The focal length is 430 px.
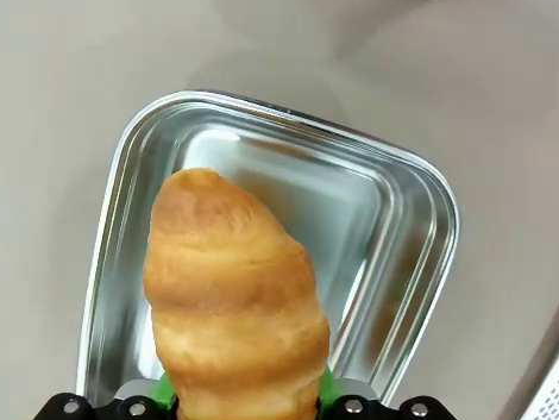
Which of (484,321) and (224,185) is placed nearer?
(224,185)

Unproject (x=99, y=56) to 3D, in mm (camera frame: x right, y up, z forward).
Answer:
(-85, 73, 183)

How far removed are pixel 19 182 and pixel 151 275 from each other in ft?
0.488

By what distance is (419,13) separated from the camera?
0.588 feet

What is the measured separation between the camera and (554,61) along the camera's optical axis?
18.3cm

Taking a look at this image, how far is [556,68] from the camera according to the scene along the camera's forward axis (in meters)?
0.183

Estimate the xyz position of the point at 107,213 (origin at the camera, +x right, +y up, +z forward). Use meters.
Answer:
(-0.061, -0.001, 0.145)

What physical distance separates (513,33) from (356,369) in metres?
0.183

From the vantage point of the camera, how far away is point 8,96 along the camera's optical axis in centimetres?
18.7

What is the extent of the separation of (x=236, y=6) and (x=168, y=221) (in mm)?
124

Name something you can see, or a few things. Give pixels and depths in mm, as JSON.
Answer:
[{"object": "bread", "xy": [234, 325], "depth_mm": 94}]

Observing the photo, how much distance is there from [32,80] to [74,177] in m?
0.055

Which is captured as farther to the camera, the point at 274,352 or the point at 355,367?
the point at 355,367

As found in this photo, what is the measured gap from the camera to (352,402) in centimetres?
10.1

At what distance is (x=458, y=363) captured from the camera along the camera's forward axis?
0.224 meters

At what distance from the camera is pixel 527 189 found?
20.0 centimetres

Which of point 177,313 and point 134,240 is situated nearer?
point 177,313

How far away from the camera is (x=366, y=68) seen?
186mm
